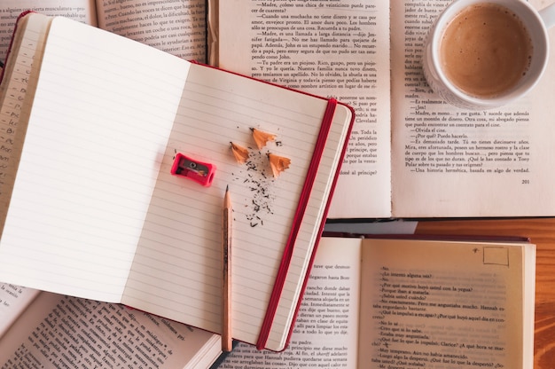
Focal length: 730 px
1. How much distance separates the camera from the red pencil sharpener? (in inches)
~16.2 inches
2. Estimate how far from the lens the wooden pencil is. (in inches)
~16.0 inches
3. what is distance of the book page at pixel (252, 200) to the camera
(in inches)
~16.3 inches
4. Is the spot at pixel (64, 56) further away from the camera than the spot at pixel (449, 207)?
no
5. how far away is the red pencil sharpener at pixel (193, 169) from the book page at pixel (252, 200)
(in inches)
~1.5 inches
